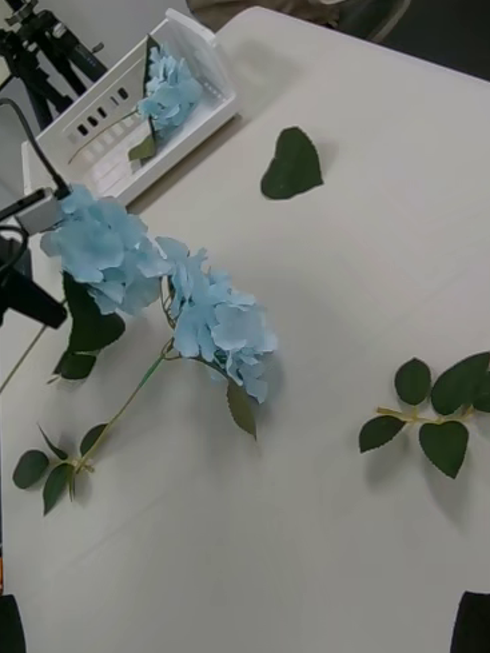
Please determine whether the spot at column 67, row 239 is closer to the camera than the spot at column 16, row 494.
Yes
Estimate the real-world distance between the spot at column 254, row 111 and the spot at column 195, row 243. [millimeters] A rough figure will do. Don't use digits.
Two hundred sixty-three millimetres
How much distance separates the camera from the spot at column 486, row 175? [millimeters] A rough figure will do. Don't use digits.
Five hundred three millimetres
